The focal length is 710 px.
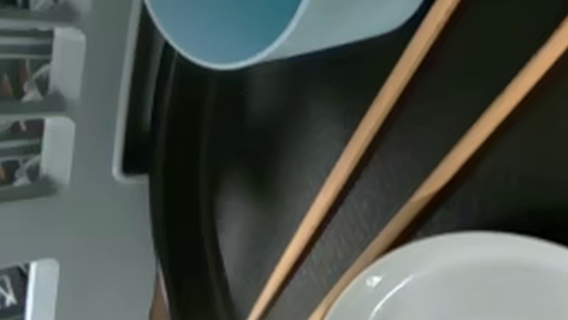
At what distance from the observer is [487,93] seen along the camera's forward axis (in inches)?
9.96

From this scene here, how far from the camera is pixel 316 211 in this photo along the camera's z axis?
0.310 metres

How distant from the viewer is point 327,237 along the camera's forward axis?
1.024 ft

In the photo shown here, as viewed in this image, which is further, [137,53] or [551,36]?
[137,53]

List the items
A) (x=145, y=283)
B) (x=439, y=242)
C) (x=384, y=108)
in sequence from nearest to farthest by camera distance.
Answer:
1. (x=439, y=242)
2. (x=384, y=108)
3. (x=145, y=283)

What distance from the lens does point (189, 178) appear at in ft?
1.171

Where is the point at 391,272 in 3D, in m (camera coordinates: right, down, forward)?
(0.042, 0.044, 0.274)

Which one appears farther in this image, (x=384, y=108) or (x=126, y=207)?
(x=126, y=207)

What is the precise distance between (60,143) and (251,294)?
0.111 m

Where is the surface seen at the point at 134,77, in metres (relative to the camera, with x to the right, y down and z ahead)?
(-0.067, -0.038, 0.335)

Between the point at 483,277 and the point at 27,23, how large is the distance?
0.672 feet

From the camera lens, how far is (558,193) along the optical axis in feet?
0.788

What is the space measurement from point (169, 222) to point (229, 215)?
0.097 feet

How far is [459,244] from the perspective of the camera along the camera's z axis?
0.252 meters

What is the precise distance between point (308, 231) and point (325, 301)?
0.104ft

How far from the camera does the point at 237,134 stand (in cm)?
34.0

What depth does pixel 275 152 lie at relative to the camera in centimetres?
32.6

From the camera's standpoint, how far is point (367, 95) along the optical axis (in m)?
0.289

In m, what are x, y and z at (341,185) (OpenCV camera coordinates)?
(0.025, 0.011, 0.301)

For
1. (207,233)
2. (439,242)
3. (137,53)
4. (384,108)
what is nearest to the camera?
(439,242)

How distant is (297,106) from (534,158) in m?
0.110

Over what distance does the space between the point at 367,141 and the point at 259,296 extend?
10.0cm
